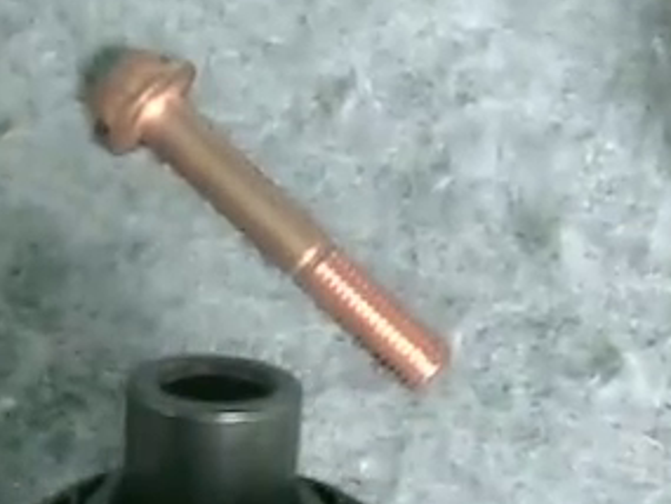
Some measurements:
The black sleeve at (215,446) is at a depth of 10.8 centimeters.
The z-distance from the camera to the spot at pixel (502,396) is 17.7 centimeters.
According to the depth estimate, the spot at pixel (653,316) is 18.9 centimeters from the camera.
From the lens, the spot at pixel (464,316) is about 18.1 centimeters away.
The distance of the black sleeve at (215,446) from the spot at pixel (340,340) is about 6.9 centimeters.
